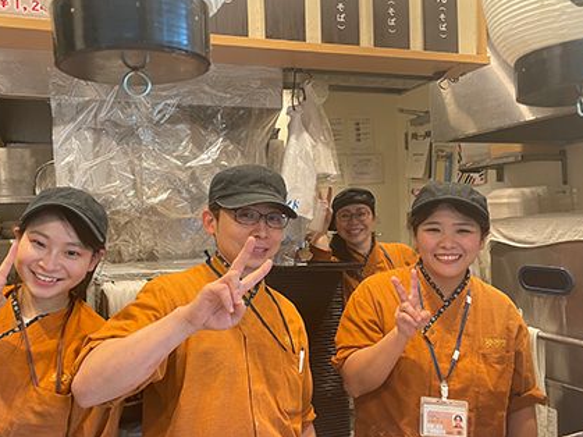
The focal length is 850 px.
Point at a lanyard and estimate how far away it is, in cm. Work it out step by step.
Position in the image: (437, 316)
Opposite edges: (422, 260), (444, 400)
Size in the image = sqrt((444 - 422)^2 + (400 - 260)^2) = 142 px
True size: about 31.6 cm
Depth = focal length * true size / size in the image = 850 * 31.6 / 142 = 189.2 cm
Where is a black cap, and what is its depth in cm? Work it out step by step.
Position in the image: (249, 188)
Opposite edges: (210, 184), (285, 191)
Size in the image = sqrt((285 - 210)^2 + (191 - 184)^2) = 75 px
True size: about 15.8 cm
Depth = focal length * true size / size in the image = 850 * 15.8 / 75 = 179.1 cm
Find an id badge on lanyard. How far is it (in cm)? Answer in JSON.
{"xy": [445, 408], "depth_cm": 186.5}
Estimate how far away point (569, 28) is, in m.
1.511
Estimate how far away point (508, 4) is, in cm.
156.2
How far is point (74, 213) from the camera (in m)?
1.698
